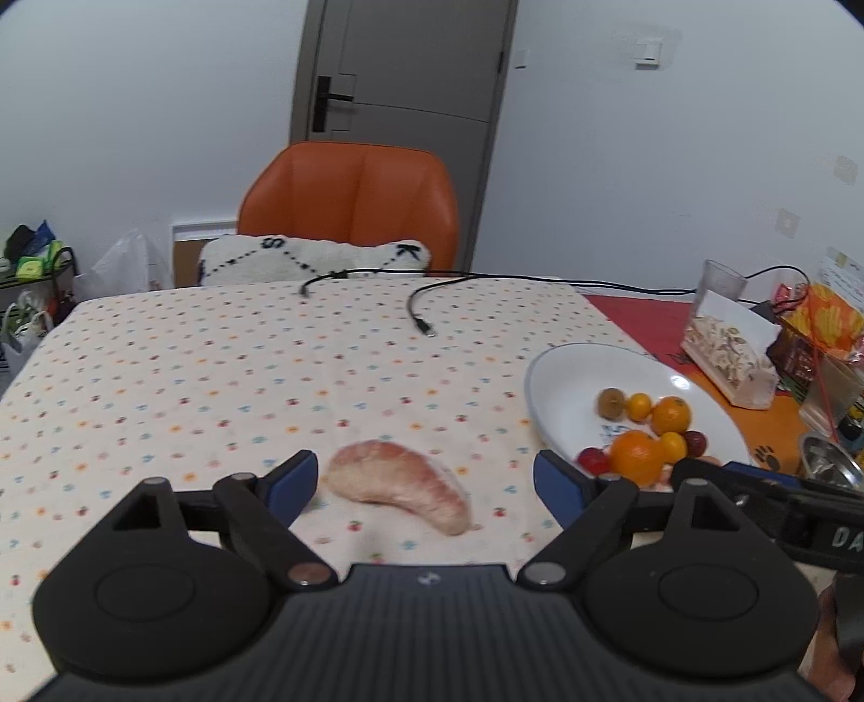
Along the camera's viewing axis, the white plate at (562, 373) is 33.4 centimetres out.
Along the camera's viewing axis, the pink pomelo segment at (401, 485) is 22.6 centimetres out.
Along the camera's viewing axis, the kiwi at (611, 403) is 30.9 centimetres out.
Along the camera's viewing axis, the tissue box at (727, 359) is 39.8 centimetres out.
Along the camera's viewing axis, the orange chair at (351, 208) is 83.9 centimetres out.
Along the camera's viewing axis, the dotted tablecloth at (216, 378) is 30.0 centimetres out.
